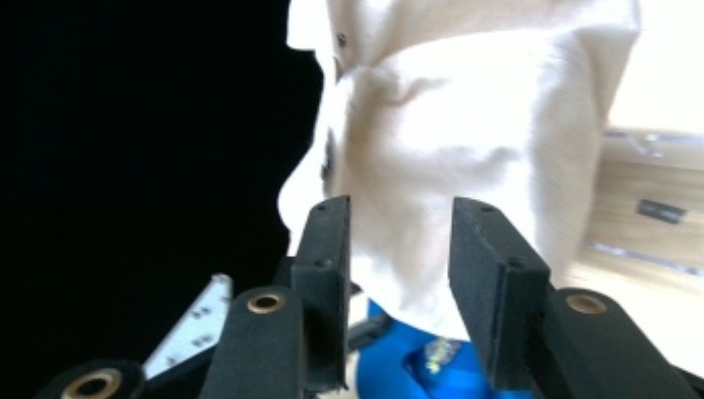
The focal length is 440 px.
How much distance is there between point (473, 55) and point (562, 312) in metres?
0.118

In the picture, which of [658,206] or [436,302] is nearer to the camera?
[436,302]

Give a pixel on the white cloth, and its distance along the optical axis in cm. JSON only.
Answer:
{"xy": [462, 133], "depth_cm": 16.5}

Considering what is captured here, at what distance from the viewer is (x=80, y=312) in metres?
1.071

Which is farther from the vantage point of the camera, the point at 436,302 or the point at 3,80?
the point at 3,80

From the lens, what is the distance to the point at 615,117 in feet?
0.997

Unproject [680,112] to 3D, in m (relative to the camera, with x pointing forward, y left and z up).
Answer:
(0.273, -0.208, 0.055)

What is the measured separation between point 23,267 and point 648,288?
1.161 metres

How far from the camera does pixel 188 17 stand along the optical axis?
3.578 feet

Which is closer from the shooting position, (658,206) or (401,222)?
(401,222)

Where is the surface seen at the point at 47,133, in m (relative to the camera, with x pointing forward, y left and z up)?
(0.966, 0.655, 0.142)

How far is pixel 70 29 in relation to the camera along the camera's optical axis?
956mm

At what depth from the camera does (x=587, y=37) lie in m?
0.168

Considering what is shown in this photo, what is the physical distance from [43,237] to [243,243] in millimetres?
461

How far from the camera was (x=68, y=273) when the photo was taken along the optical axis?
3.408 feet

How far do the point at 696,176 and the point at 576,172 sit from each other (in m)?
0.148

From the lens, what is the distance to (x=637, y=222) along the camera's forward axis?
0.283 meters

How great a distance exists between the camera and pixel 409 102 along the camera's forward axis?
16.7 cm
